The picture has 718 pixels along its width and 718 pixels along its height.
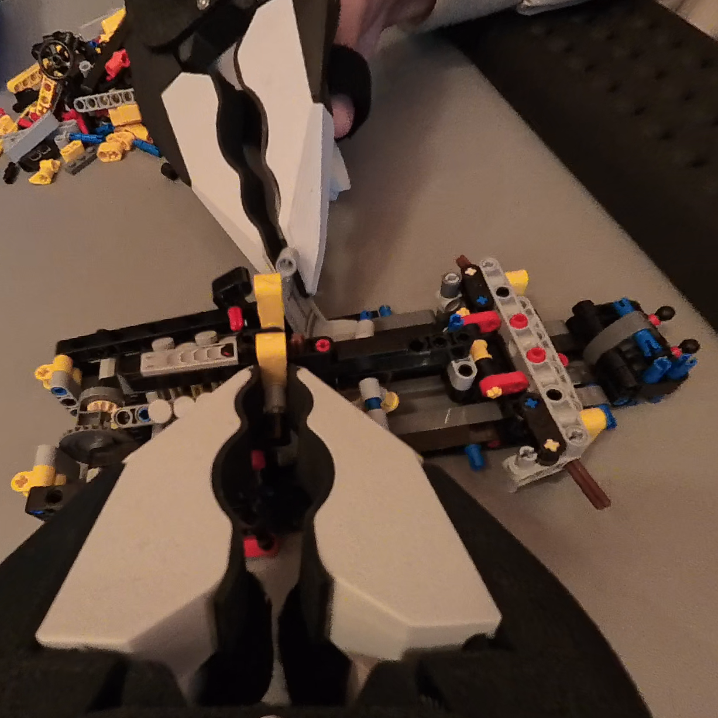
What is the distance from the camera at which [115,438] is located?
0.152 meters

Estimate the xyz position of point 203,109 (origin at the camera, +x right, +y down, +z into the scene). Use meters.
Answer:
(-0.064, -0.096, 0.192)

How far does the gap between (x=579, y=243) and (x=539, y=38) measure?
0.140 m

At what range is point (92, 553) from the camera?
66mm

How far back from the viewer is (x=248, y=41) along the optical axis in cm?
18.5

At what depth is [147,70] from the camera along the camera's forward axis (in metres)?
0.202

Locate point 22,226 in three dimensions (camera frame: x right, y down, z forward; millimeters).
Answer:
(-200, -77, 259)

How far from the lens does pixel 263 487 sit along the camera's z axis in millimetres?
144

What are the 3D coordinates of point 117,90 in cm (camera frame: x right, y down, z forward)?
(-15.8, -16.8, 30.3)

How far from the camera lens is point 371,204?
0.869ft

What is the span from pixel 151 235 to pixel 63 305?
0.201 feet

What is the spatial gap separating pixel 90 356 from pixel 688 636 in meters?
0.220

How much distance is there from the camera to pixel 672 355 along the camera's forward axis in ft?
0.596

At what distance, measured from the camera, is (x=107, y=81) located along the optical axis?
0.307 meters

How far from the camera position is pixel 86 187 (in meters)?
0.279

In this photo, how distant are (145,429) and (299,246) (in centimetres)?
8.8
